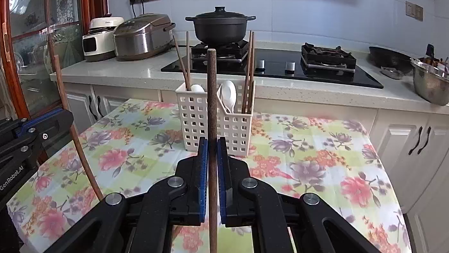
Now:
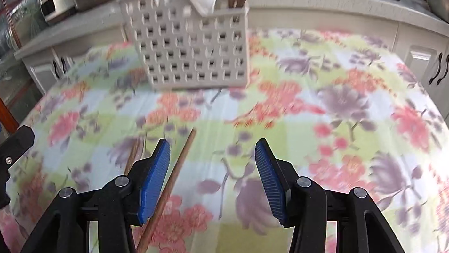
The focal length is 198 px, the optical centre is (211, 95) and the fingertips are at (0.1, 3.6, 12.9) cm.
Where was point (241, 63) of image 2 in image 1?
[244, 143]
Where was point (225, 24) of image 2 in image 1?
[238, 120]
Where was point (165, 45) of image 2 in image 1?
[200, 125]
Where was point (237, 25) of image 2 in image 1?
[245, 122]
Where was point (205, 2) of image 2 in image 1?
[228, 103]
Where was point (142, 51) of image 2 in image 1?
[184, 125]
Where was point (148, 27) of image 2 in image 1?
[192, 113]
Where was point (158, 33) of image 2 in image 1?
[198, 118]
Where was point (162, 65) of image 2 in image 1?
[195, 136]
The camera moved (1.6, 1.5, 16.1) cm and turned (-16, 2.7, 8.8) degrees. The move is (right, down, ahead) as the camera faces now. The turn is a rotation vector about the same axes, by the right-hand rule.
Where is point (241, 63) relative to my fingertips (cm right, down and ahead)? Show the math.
Match in image 1: (244, 143)
Lens distortion: too large to triangulate
Estimated depth ≈ 24.0 cm
Right of the camera = (x - centre x) × depth / focal length = (241 - 211) × 24.0 / 198 = 3.6 cm
Down from the camera = (y - centre y) × depth / focal length = (63 - 95) × 24.0 / 198 = -3.9 cm
From the fingertips = (right, down, depth) - fingertips = (3.6, -3.9, 24.0) - (0.1, 3.6, 12.9) = (3.5, -7.5, 11.1) cm
Is that point where the fingertips would close? no
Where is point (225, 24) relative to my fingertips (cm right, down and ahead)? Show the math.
Match in image 1: (238, 120)
Lens distortion: too large to triangulate
Estimated depth ≈ 20.6 cm
Right of the camera ≈ 1.4 cm
Down from the camera ≈ -7.7 cm
From the fingertips = (right, down, depth) - fingertips = (1.4, -7.7, 20.6) - (0.1, 3.6, 12.9) = (1.3, -11.3, 7.7) cm
Is that point where the fingertips would close? no
